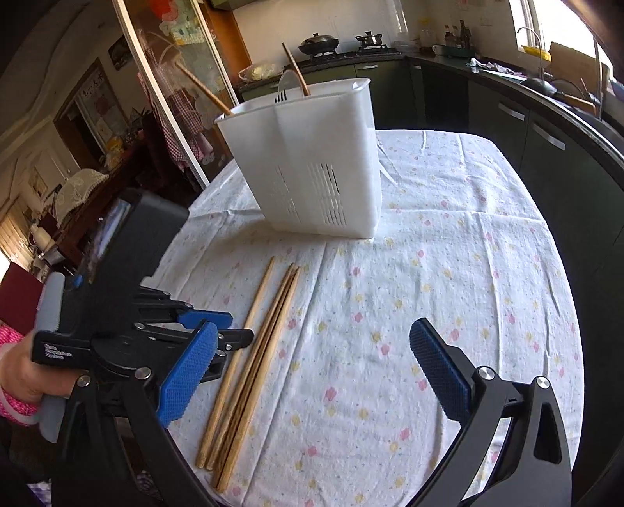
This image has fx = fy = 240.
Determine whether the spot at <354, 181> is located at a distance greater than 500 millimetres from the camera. No
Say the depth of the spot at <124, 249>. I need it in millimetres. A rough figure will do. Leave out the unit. 87
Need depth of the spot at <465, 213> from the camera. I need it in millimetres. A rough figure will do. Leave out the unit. 237
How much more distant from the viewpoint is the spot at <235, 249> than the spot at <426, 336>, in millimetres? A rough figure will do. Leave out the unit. 214
